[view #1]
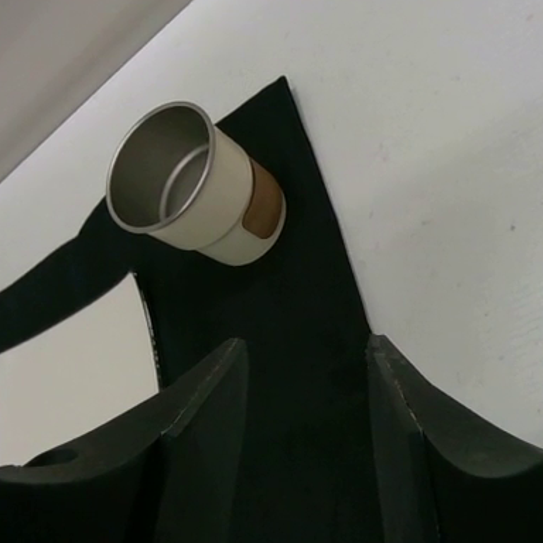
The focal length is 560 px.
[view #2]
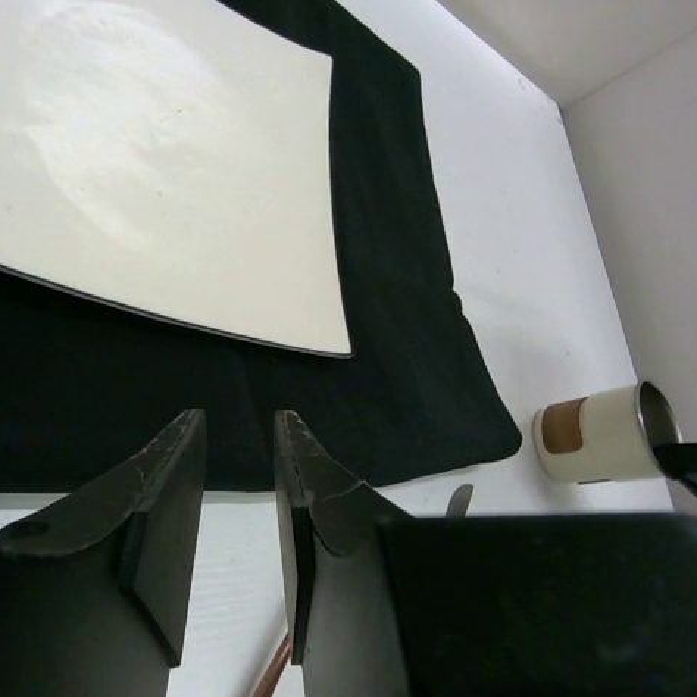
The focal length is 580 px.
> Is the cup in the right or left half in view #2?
Right.
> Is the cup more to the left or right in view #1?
Left.
